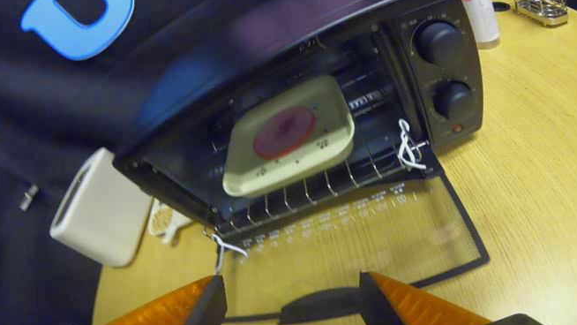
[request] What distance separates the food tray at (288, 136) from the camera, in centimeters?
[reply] 30.2 cm.
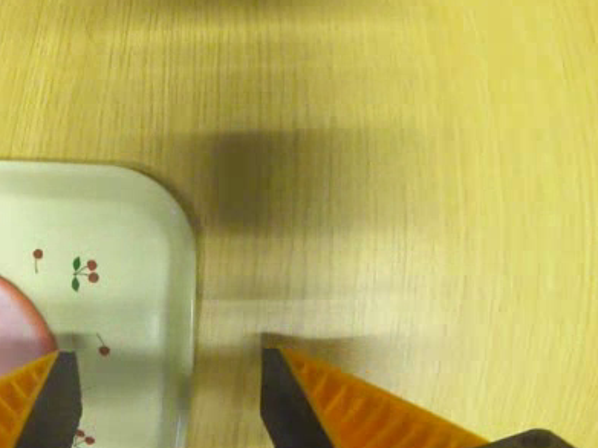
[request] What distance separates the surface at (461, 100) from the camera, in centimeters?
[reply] 18.0 cm.
